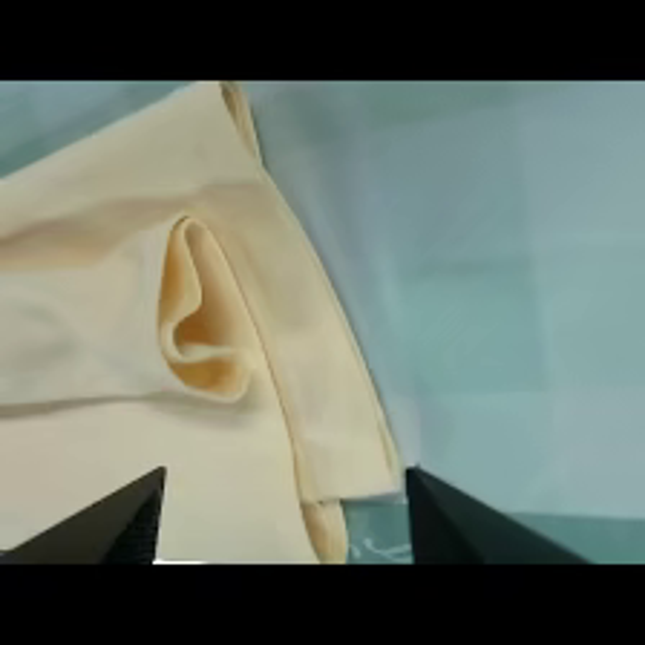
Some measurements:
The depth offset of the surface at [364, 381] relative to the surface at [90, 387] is -0.062 m.
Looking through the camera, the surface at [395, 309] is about 0.199 m away.
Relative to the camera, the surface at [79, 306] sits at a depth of 0.261 m.
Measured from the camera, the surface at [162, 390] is 0.253 m away.
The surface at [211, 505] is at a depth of 0.264 m.
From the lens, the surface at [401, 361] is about 0.204 m away.
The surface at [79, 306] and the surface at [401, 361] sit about 0.132 m from each other.
